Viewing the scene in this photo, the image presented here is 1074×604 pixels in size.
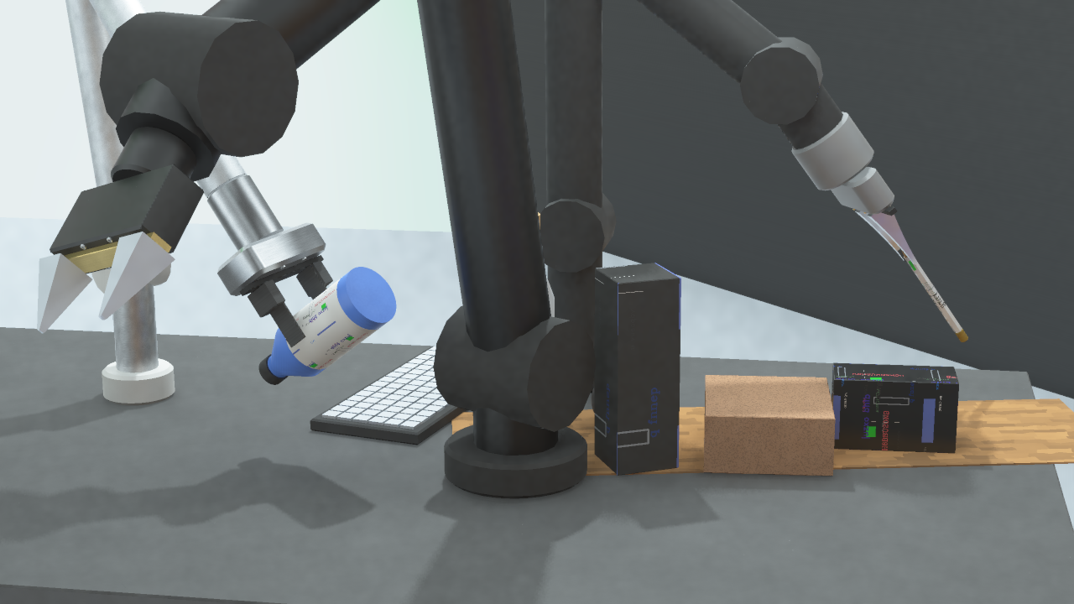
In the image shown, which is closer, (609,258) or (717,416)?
(717,416)

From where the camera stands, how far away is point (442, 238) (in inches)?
261.80

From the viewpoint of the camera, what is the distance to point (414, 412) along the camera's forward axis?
1.977 m

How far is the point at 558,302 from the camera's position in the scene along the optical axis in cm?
208.9

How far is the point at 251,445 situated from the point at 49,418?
25.6cm

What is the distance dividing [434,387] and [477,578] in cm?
50.1

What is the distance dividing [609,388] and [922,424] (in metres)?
0.333

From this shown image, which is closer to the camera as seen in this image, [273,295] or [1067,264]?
[273,295]

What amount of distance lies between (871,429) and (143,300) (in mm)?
819

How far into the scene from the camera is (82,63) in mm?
2001

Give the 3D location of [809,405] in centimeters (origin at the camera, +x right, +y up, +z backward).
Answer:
(27.7, -10.5, -184.5)

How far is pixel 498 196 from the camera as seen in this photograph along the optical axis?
168.9 cm

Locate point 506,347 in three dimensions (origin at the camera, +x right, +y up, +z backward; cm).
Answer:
(-2.9, -4.4, -174.7)

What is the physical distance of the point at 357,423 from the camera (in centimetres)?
195.2

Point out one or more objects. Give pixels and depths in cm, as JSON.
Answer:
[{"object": "box", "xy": [769, 425], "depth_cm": 181.3}]

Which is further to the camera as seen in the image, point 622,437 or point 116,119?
point 622,437

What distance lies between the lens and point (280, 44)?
1473 mm

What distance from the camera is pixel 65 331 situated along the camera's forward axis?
2.357 meters
